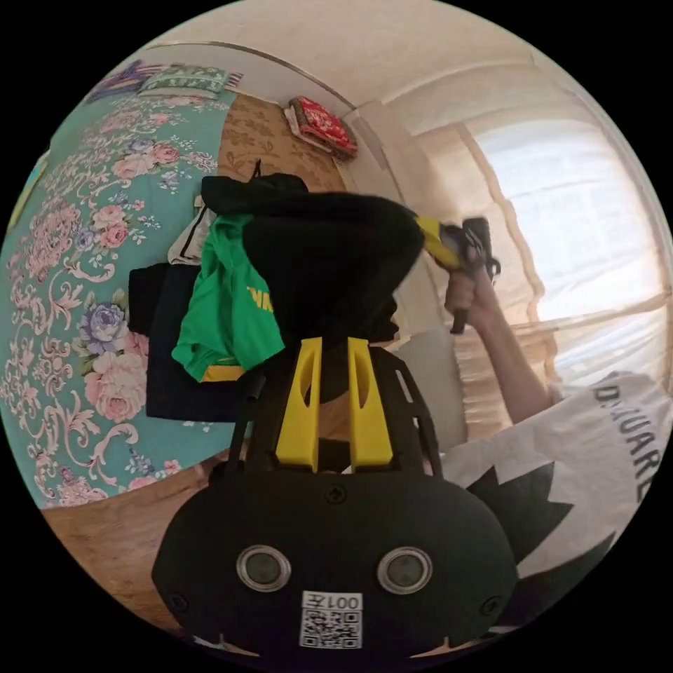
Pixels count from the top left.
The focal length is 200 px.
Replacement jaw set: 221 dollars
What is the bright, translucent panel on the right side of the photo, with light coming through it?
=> A curtained window
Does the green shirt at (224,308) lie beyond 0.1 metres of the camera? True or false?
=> true
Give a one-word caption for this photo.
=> Laundry
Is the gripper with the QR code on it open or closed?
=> Partly open
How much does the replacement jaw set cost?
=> The replacement jaw set costs 221 dollars.
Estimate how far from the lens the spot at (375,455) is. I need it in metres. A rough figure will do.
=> 0.06
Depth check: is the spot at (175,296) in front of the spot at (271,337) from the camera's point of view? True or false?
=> true
